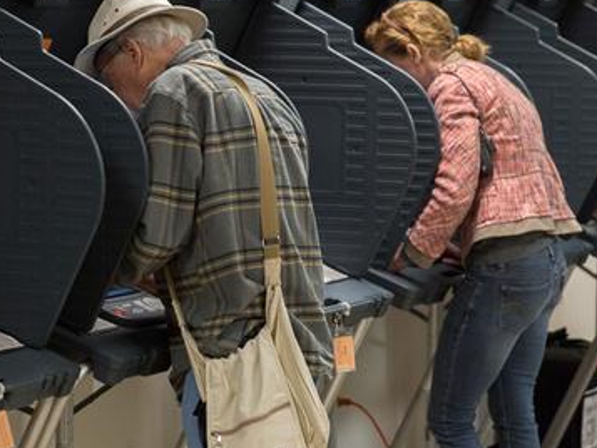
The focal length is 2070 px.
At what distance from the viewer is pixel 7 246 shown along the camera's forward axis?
139 inches

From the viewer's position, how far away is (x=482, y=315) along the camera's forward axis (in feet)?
14.9

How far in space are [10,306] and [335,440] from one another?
2110 mm

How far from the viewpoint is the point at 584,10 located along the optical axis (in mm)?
6304

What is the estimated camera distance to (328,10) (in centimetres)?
487

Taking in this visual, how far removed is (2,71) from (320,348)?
0.73 meters

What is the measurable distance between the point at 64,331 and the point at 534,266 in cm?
132

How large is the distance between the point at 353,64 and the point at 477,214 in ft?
1.41

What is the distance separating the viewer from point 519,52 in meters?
5.62

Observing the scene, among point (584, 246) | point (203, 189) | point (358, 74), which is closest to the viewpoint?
point (203, 189)

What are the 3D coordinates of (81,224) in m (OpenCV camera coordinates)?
(-0.36, 0.00, 3.44)

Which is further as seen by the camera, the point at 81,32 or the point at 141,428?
the point at 141,428

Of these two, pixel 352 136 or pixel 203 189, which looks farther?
pixel 352 136

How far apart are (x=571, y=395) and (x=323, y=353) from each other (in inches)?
108

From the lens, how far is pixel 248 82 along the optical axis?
3558 millimetres

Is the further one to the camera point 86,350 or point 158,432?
point 158,432

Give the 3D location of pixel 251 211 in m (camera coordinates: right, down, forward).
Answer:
(-0.08, -0.02, 3.48)

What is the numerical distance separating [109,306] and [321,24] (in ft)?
3.45

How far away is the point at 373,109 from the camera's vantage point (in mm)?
4493

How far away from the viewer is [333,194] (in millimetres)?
4609

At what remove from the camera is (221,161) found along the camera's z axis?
346 cm

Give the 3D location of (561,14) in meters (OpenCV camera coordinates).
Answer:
(0.78, -0.63, 6.28)

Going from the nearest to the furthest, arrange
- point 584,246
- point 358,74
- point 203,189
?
1. point 203,189
2. point 358,74
3. point 584,246
